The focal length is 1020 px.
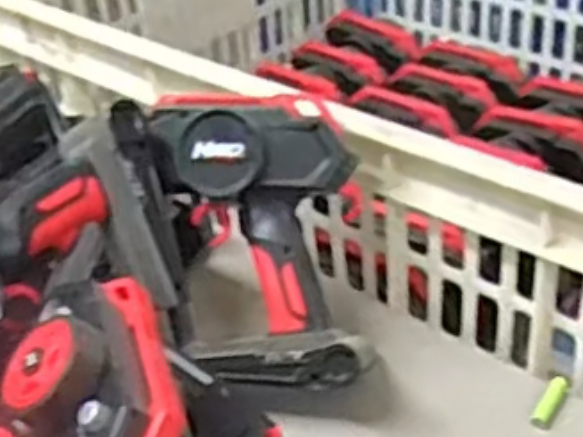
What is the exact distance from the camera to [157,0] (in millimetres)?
1182

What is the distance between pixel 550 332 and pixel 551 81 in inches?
26.65

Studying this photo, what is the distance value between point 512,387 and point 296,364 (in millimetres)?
151

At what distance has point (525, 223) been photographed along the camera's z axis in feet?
2.12

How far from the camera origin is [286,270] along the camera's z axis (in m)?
0.67

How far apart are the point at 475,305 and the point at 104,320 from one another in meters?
0.30

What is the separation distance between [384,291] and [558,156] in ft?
1.52

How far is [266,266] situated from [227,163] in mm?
73

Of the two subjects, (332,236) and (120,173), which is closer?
(120,173)

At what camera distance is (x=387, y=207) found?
0.73 metres

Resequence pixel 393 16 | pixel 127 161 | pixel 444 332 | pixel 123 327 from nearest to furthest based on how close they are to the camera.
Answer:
pixel 123 327, pixel 127 161, pixel 444 332, pixel 393 16

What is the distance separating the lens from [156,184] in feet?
2.14

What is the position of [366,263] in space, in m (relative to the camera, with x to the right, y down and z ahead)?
(0.057, 0.034, 0.772)

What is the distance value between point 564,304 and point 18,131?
45.3cm

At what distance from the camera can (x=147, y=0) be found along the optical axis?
1.17 m

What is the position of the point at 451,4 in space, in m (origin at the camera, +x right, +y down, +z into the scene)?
(0.213, -0.283, 1.372)

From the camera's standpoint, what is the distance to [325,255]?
81.6 centimetres

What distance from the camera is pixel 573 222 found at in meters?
0.62

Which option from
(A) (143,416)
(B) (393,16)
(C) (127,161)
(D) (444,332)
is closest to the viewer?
(A) (143,416)

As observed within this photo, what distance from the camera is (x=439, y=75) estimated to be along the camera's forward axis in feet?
4.18

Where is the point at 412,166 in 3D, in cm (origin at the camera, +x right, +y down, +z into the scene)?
(8.2, -3.4, 68.8)

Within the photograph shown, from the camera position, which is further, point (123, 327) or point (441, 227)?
point (441, 227)

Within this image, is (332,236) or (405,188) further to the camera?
(332,236)
